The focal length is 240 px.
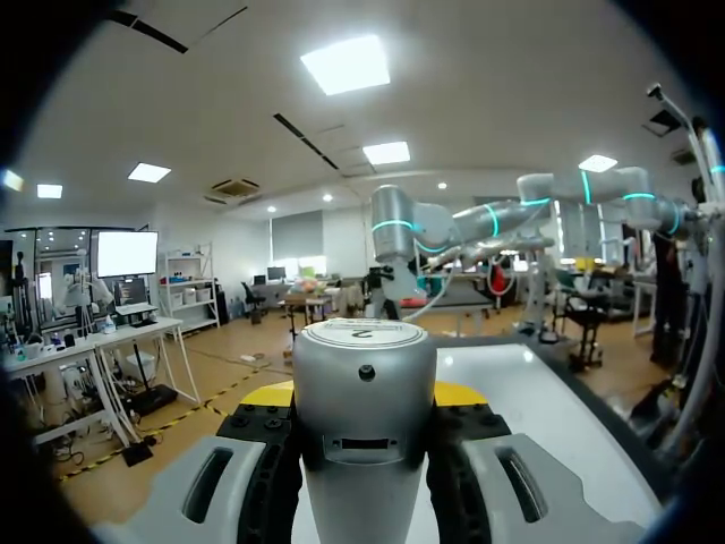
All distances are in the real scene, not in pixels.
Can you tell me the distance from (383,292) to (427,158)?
11.354ft

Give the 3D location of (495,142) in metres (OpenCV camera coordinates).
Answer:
(1.741, -1.887, 2.548)

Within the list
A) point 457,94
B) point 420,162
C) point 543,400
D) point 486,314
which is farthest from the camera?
point 486,314

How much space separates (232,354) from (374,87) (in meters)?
3.462

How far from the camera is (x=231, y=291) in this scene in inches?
188.47

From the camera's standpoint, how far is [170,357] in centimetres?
230.9

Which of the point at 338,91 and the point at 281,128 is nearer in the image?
the point at 338,91

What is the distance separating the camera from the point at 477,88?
154.6 cm

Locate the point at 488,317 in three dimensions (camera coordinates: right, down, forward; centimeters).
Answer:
(200.5, 62.8, 360.9)

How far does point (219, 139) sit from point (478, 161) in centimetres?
372.4

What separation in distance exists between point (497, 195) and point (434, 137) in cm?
281.6

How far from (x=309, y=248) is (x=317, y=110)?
3.563m

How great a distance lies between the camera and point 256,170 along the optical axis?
3.085m

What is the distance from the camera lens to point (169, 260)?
3.349 metres

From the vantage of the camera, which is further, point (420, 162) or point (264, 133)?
point (420, 162)

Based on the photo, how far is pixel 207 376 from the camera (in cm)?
198.7

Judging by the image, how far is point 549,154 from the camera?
8.340 feet

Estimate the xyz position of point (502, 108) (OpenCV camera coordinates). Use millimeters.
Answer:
(1435, -1841, 1771)

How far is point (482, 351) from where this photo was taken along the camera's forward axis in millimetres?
662

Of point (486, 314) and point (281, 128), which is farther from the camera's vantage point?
point (486, 314)

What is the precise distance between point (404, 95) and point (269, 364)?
10.473 feet

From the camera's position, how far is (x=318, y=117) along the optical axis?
6.770 feet

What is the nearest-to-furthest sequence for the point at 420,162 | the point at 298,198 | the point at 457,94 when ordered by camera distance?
the point at 457,94
the point at 420,162
the point at 298,198
